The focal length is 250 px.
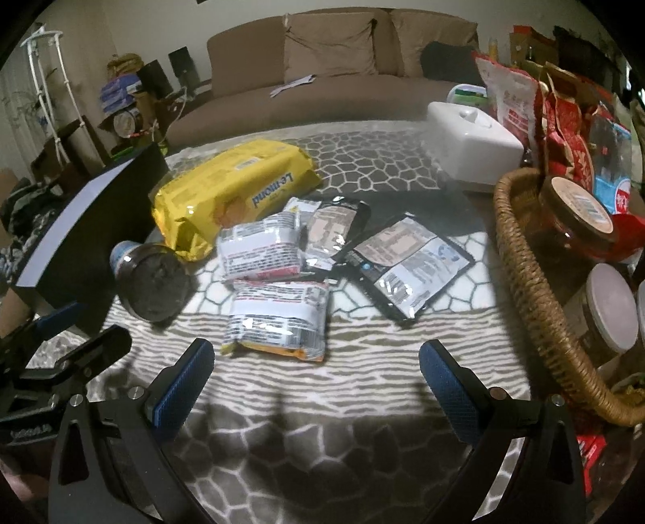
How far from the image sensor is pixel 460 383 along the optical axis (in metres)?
0.07

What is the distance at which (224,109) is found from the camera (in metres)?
0.98

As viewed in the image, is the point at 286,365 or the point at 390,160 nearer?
the point at 286,365

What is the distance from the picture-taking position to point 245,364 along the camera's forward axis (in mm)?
194

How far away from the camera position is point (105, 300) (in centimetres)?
24.5

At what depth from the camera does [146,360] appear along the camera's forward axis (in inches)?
7.87

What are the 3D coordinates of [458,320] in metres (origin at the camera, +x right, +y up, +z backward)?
(0.120, -0.052, -0.192)

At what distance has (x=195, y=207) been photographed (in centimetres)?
24.7

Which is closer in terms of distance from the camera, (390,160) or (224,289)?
(224,289)

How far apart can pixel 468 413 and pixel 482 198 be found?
1.083 ft

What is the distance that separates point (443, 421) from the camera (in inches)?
5.54

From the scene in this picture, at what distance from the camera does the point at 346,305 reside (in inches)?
8.70

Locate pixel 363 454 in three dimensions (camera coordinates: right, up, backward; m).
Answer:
(0.030, -0.136, -0.136)

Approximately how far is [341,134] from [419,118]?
0.63m

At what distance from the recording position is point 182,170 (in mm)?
494

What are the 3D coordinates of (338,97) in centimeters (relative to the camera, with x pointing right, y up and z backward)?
(6.9, 68.0, -86.3)

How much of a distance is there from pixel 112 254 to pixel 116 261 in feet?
0.16

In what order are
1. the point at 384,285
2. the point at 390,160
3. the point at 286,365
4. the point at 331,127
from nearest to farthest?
the point at 286,365 → the point at 384,285 → the point at 390,160 → the point at 331,127

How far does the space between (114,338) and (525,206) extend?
16.30 inches

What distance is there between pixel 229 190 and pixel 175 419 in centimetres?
25.2

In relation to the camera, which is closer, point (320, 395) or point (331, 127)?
point (320, 395)

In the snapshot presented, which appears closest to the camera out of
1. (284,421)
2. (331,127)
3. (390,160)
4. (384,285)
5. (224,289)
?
(284,421)

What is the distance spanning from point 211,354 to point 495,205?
0.815 ft
